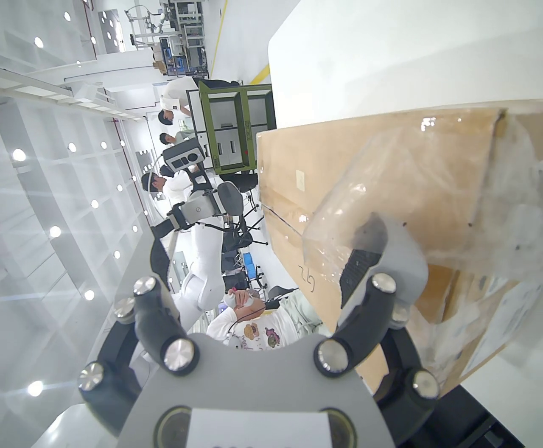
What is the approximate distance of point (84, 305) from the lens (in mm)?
4241

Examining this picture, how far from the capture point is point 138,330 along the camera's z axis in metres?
0.063

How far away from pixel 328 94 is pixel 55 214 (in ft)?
18.852

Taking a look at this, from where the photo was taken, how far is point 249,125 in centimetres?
171.0

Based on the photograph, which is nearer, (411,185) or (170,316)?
(170,316)

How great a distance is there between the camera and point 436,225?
85mm

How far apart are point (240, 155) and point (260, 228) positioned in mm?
2023

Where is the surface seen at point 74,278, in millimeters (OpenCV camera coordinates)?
(-4141, 1335, 4215)

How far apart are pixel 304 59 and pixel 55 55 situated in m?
6.644

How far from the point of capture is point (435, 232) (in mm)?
86

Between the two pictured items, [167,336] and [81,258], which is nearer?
[167,336]

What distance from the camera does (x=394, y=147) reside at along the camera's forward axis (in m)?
0.097

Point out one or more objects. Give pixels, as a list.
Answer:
- plastic film (402, 169)

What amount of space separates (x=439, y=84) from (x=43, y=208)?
5809mm

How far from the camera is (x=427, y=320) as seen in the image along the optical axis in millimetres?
100

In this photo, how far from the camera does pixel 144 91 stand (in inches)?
230.92

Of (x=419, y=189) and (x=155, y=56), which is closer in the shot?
(x=419, y=189)

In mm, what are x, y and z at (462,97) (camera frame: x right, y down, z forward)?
(202, -121, 183)
